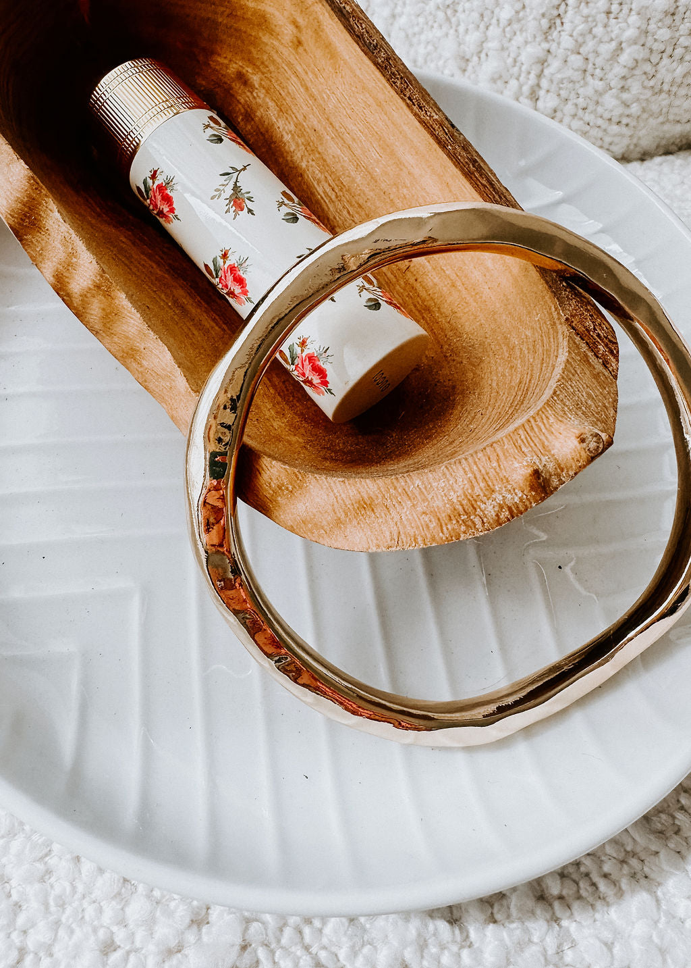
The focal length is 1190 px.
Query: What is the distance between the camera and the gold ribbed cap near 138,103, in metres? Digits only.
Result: 0.226
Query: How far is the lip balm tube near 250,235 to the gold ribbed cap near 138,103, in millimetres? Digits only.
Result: 35
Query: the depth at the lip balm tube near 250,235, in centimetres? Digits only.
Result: 21.8
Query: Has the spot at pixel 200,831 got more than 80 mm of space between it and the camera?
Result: yes
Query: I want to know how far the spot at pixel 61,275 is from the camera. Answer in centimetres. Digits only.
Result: 20.9
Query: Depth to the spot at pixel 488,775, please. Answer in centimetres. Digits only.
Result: 20.1
